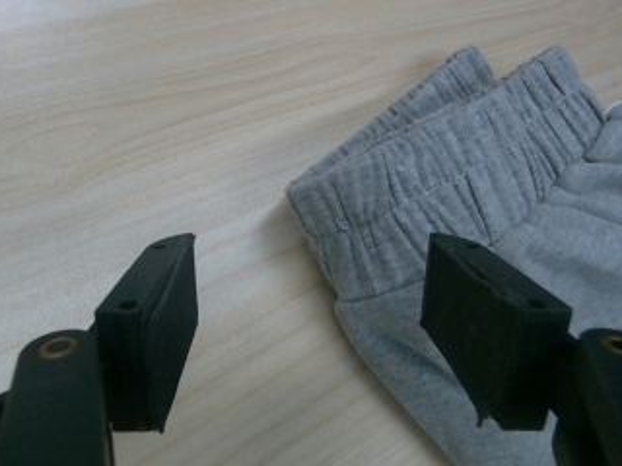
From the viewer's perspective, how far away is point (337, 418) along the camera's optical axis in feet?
0.493

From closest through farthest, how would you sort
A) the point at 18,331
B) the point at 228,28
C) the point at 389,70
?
the point at 18,331 → the point at 228,28 → the point at 389,70

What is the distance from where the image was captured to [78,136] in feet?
0.482

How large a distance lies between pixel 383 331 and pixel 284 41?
0.135 m

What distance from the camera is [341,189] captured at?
0.453 ft

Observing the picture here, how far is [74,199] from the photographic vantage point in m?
0.140

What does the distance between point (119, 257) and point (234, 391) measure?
0.060m

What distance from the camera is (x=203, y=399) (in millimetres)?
136

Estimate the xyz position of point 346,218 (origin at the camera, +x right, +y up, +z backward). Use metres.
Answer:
(0.012, 0.005, -0.142)

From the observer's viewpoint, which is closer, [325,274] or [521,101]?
[325,274]

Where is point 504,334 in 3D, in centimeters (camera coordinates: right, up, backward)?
(3.3, -1.8, -7.5)

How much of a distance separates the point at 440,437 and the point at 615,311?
0.362 feet

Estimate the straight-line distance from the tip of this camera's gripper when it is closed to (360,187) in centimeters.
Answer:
3.6

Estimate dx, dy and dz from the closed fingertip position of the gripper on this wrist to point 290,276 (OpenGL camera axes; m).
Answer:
(-0.009, -0.009, -0.046)

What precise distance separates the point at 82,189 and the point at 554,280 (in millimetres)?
193

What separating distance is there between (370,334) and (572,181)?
0.405ft

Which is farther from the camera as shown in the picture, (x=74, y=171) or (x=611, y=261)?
(x=611, y=261)

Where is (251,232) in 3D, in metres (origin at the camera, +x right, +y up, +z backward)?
(-0.023, 0.000, -0.159)

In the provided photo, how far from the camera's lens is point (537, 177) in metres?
0.190

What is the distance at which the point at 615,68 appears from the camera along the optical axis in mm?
273

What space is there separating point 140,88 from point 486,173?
0.462 feet

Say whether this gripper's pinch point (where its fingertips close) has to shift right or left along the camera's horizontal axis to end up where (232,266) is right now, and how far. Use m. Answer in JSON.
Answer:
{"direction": "left", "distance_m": 0.030}

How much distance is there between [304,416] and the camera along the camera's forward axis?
0.146m

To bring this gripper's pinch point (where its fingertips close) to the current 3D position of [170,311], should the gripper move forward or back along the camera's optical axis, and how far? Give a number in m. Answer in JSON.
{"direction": "back", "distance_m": 0.035}

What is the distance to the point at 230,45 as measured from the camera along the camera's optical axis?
0.595ft

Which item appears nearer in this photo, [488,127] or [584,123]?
[488,127]

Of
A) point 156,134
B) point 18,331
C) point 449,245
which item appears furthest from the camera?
point 156,134
